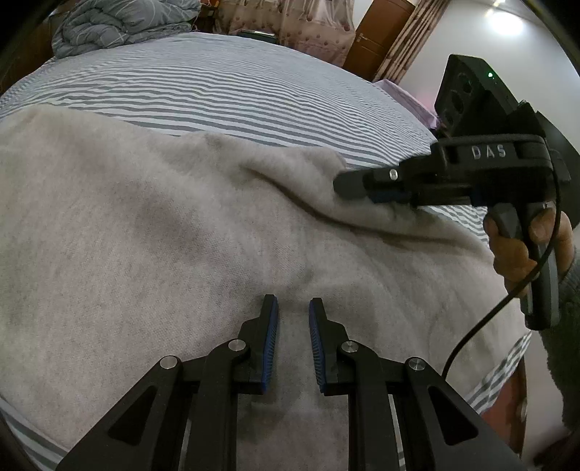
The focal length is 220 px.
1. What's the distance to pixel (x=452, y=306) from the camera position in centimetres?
15.6 centimetres.
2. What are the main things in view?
Grey cloth, striped sheet, black grippers, a hand, bunched grey fabric, a wooden door
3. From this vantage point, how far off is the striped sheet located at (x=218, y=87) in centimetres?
23.2 centimetres.
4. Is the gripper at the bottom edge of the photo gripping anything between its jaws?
No, its jaws are open over the grey cloth, with nothing gripped between them.
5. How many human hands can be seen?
One hand can be seen, at the right side.
